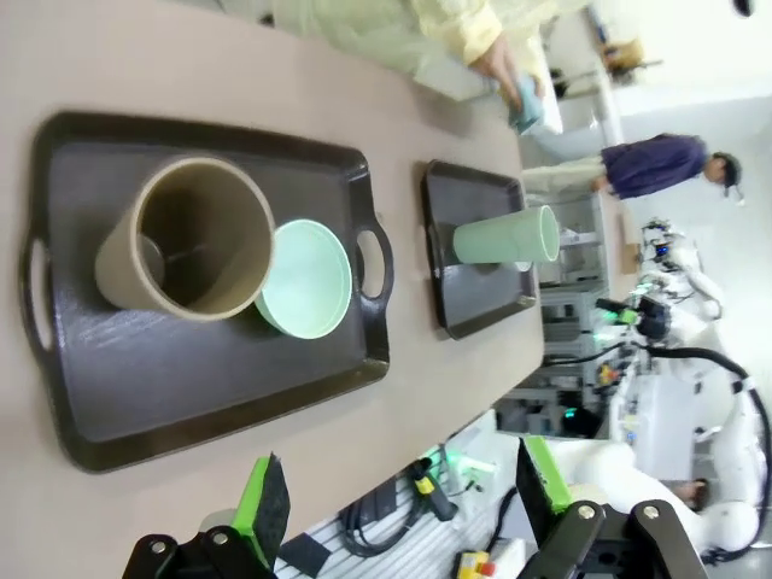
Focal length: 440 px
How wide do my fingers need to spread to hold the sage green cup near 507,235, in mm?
Around 76 mm across.
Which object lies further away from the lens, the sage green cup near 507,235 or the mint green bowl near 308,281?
I think the sage green cup.
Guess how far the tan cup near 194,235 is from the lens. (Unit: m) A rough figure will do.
0.30 m.
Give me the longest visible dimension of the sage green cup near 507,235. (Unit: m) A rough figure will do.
Approximately 0.18 m.
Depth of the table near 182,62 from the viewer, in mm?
Estimated at 358 mm.
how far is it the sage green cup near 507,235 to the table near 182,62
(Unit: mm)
506 mm
